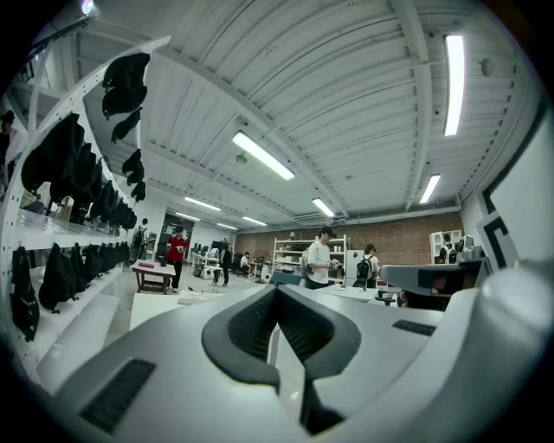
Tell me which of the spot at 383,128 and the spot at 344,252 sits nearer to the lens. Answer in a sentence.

The nearer to the camera, of the spot at 383,128 and the spot at 344,252, is the spot at 383,128.

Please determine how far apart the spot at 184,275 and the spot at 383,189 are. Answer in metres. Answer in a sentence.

The distance of the spot at 184,275 from the spot at 383,189 is about 6.45 m.

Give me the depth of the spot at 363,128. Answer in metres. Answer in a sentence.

The spot at 363,128 has a depth from the camera of 1.45 m.

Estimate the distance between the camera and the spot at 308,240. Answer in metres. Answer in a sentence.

The range from the camera to the spot at 308,240 is 5.05 m.

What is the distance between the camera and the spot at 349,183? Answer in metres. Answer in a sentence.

The spot at 349,183 sits 2.79 m from the camera.

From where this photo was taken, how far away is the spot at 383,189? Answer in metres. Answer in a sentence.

From the viewpoint of this photo, the spot at 383,189 is 2.71 m away.

